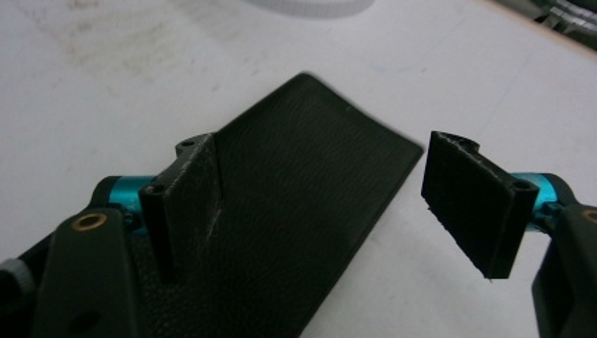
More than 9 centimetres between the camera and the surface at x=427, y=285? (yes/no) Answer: yes
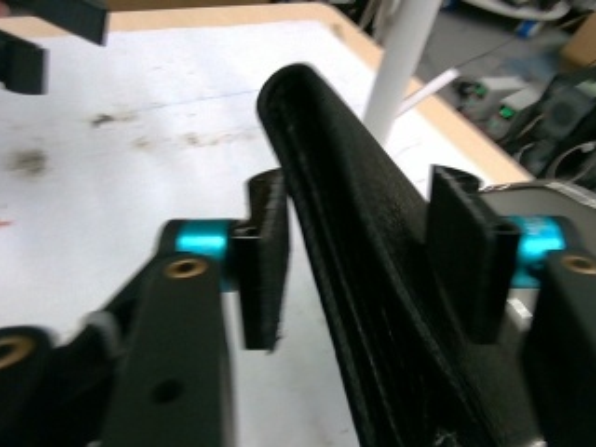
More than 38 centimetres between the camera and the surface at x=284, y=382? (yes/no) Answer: no
